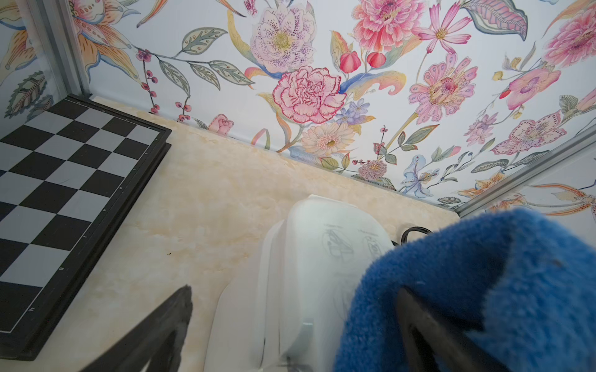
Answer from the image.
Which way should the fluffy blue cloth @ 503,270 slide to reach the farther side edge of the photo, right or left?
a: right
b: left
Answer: b
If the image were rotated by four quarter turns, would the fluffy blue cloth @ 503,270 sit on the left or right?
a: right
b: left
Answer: a
